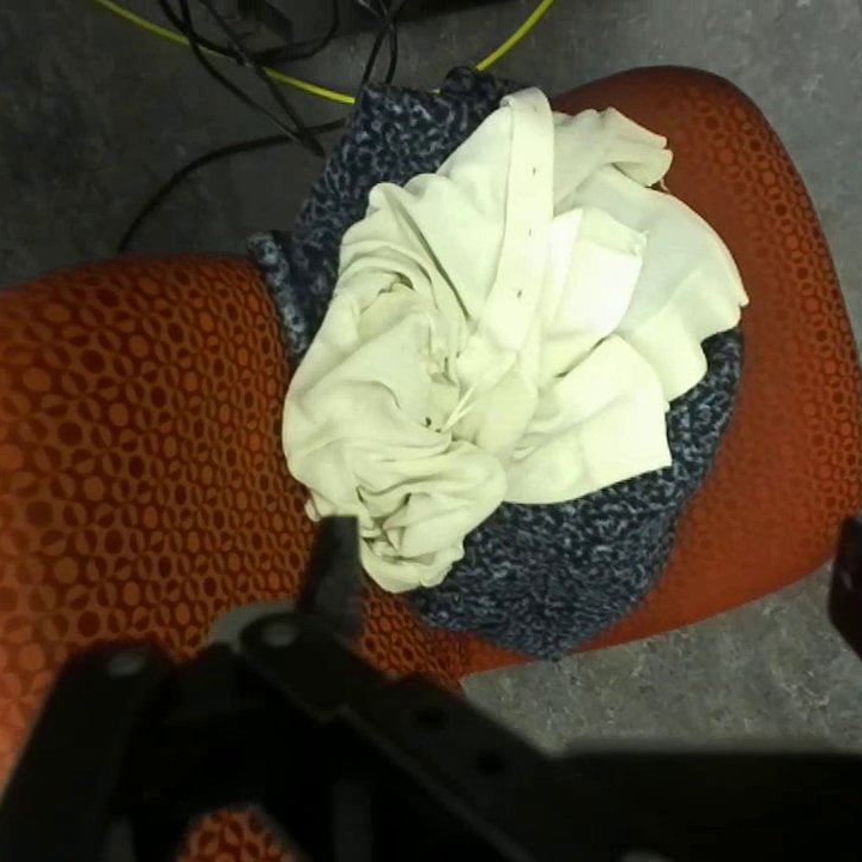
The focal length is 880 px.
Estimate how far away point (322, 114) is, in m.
1.265
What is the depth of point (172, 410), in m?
0.497
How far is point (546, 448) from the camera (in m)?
0.670
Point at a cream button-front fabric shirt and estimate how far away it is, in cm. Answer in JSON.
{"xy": [539, 289], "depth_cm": 61.5}
